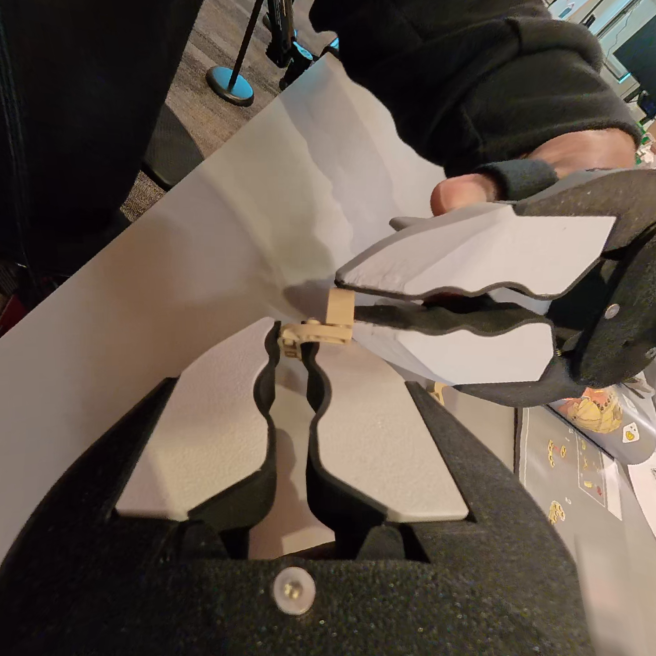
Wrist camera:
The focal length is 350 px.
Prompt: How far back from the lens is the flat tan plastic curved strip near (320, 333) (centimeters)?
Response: 11.1 centimeters

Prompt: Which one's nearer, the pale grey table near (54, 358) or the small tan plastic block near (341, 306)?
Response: the small tan plastic block

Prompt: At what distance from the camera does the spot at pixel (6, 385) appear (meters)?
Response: 0.124 meters

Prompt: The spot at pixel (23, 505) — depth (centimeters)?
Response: 11.1 centimeters

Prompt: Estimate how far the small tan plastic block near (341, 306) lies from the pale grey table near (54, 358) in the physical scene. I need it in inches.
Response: 4.9 inches

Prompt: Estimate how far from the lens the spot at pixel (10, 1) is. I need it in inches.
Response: 4.6 inches

